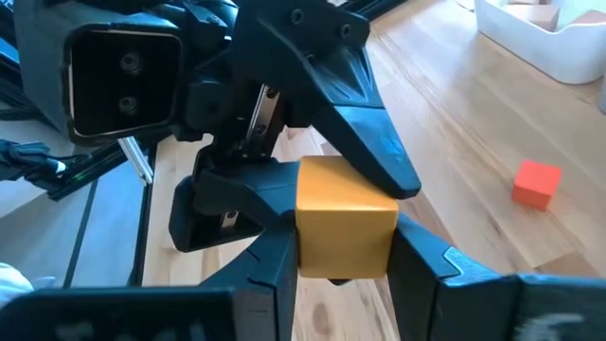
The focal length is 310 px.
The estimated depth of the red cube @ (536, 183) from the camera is 27.0 cm.
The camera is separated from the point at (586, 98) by 32.2 cm.
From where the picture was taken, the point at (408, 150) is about 37.7 cm away.
